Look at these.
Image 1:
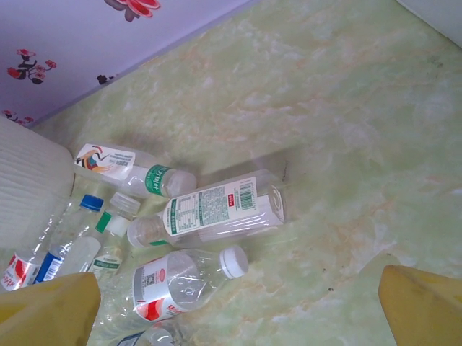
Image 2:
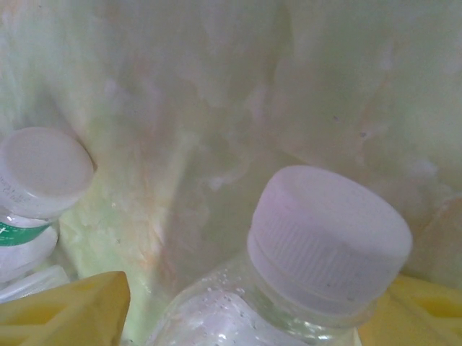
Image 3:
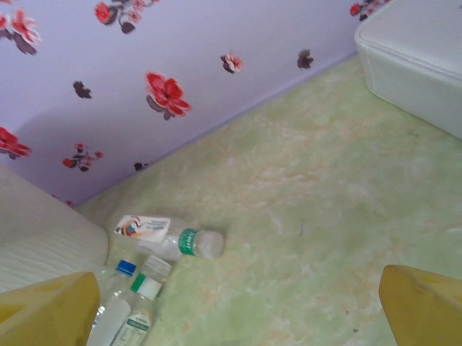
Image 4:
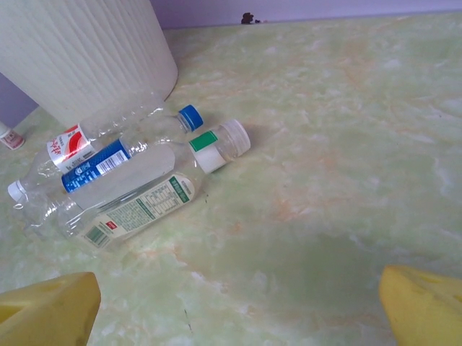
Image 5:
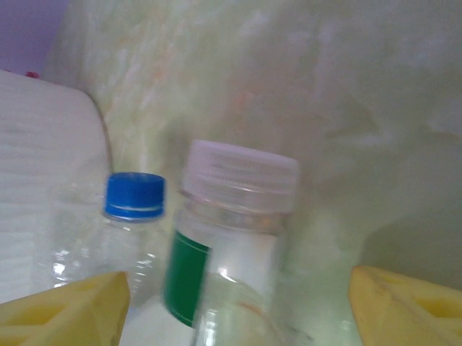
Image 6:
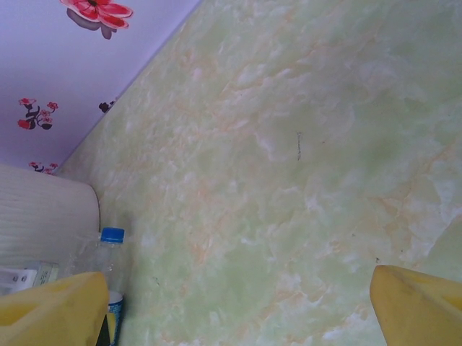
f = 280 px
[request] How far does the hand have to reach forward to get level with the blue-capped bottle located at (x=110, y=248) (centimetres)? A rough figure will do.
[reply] ~26 centimeters
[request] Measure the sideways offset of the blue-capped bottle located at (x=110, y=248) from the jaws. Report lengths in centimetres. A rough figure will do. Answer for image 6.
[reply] 18 centimeters left
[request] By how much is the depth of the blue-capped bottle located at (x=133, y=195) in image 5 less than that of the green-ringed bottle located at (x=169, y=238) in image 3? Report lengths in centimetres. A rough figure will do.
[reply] 30 centimeters
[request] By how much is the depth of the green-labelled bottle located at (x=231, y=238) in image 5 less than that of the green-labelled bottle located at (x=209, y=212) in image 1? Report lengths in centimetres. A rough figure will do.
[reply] 20 centimeters
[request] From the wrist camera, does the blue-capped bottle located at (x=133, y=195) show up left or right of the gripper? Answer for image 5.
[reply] left
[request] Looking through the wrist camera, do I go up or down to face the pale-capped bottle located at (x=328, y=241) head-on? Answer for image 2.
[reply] up
